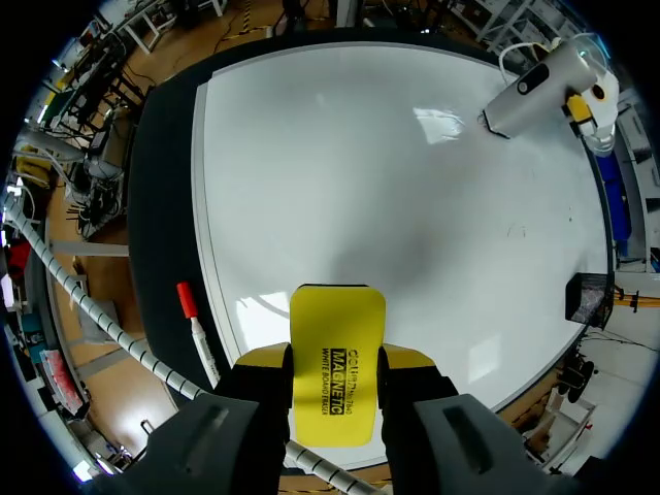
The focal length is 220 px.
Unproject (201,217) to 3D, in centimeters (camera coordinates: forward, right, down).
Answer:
(19.1, -13.7, -3.6)

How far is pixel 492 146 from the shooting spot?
206 mm

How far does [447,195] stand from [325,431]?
0.23 m

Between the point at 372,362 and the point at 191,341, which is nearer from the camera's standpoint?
the point at 372,362

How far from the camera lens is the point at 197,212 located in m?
0.19

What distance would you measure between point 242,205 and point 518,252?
0.32 m

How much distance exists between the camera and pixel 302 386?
9.4cm

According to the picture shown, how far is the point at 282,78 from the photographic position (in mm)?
199

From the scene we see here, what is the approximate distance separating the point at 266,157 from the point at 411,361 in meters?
0.21

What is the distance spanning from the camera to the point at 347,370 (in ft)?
0.32

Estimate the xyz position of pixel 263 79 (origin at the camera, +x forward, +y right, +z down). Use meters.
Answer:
(0.198, -0.090, -0.217)

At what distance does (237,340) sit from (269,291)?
0.06 metres

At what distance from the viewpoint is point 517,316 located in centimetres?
20.1

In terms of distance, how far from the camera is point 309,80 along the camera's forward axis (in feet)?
0.66

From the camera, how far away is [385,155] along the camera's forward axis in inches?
7.83

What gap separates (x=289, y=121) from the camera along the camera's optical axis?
197 mm

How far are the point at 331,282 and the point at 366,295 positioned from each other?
9.4 cm

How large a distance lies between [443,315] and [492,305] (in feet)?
0.23

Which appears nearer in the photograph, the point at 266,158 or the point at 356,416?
the point at 356,416

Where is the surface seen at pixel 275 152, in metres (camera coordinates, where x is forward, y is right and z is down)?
(0.195, -0.060, -0.100)
